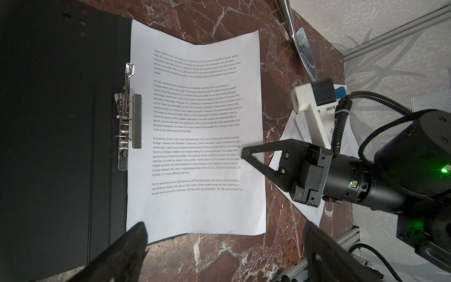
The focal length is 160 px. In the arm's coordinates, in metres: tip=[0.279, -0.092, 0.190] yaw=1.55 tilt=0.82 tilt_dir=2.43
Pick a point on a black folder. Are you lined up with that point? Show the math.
Black folder: at (61, 122)
Spot straight below the gripper: (156, 190)
Gap right in the picture ≈ -0.110 m
Gap up in the picture ≈ 0.084 m
Picture right, in the arm's axes = (cos(yaw), sin(yaw)) = (cos(1.55), sin(1.55)) = (0.021, 1.000)
Picture up, in the arm's axes = (-sin(yaw), cos(yaw)) = (-1.000, 0.021)
Move = gap right × picture right + gap up × picture up = -0.110 × (0.021, 1.000) + 0.084 × (-1.000, 0.021) = (-0.086, -0.108) m
New position = tip + move = (0.279, -0.092) + (-0.086, -0.108) = (0.193, -0.200) m
Length of the move = √((-0.086)² + (-0.108)²) = 0.138 m
Lined up (within 0.02 m)? 0.138 ≥ 0.02, so no
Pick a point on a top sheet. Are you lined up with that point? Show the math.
Top sheet: at (195, 122)
Spot straight below the gripper: (156, 190)
Gap right in the picture ≈ 0.059 m
Gap up in the picture ≈ 0.105 m
Picture right, in the arm's axes = (cos(yaw), sin(yaw)) = (cos(1.55), sin(1.55)) = (0.021, 1.000)
Picture up, in the arm's axes = (-sin(yaw), cos(yaw)) = (-1.000, 0.021)
Move = gap right × picture right + gap up × picture up = 0.059 × (0.021, 1.000) + 0.105 × (-1.000, 0.021) = (-0.104, 0.061) m
New position = tip + move = (0.279, -0.092) + (-0.104, 0.061) = (0.175, -0.031) m
Length of the move = √((-0.104)² + 0.061²) = 0.121 m
Lined up (within 0.02 m)? 0.121 ≥ 0.02, so no
